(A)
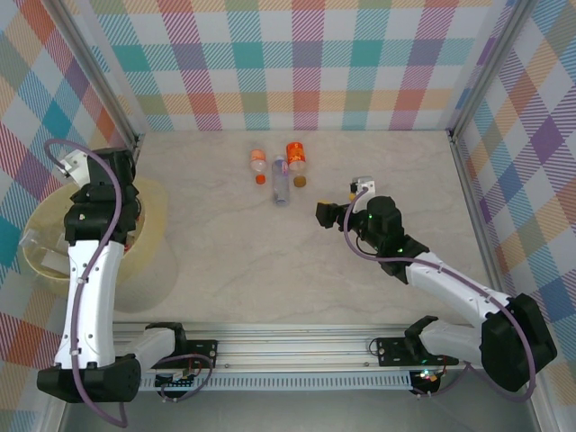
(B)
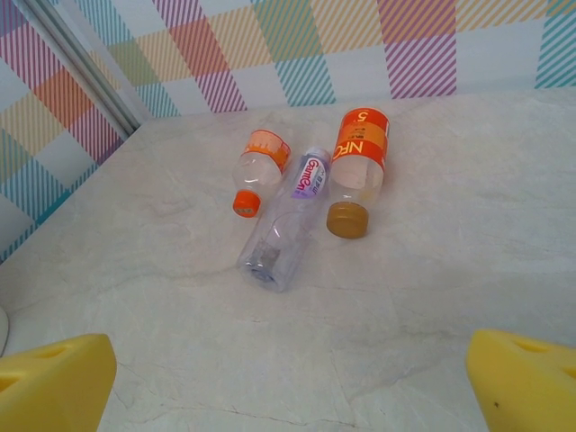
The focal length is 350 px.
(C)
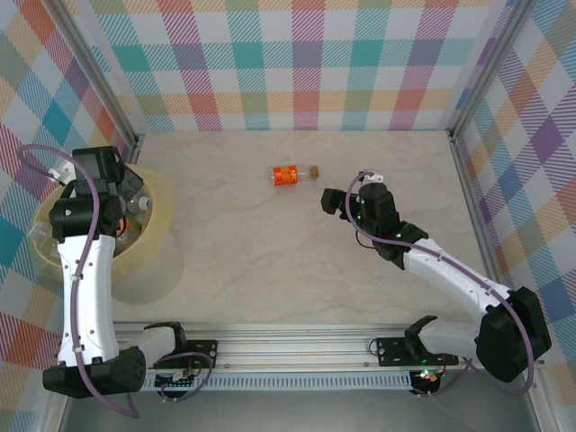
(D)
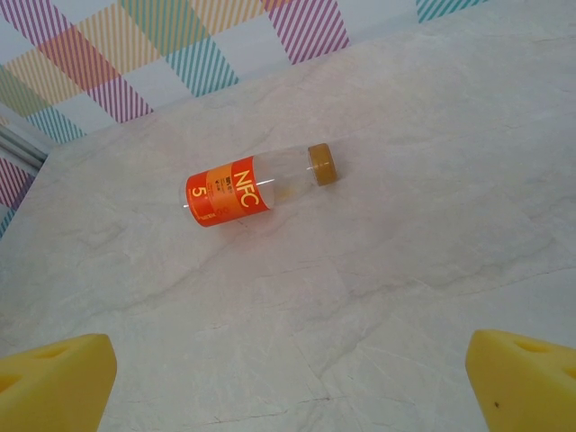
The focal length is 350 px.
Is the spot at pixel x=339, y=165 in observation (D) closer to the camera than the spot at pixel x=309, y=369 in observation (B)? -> no
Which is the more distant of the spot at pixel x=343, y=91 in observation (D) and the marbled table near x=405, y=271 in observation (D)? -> spot at pixel x=343, y=91 in observation (D)
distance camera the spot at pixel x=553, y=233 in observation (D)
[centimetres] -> 25.5
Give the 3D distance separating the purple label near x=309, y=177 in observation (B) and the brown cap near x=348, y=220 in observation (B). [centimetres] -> 6.7
